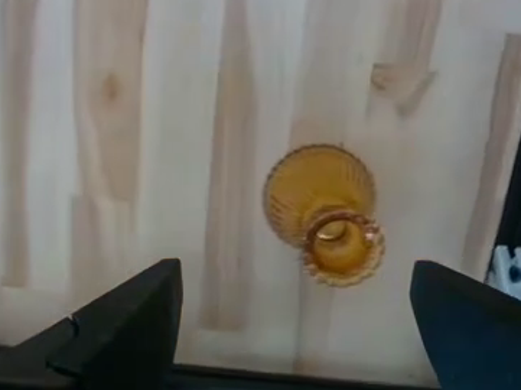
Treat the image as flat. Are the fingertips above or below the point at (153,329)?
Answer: Above
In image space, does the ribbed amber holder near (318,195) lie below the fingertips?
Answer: No
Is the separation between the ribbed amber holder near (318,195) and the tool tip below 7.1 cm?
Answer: No
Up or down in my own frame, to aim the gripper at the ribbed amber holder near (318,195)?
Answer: Down
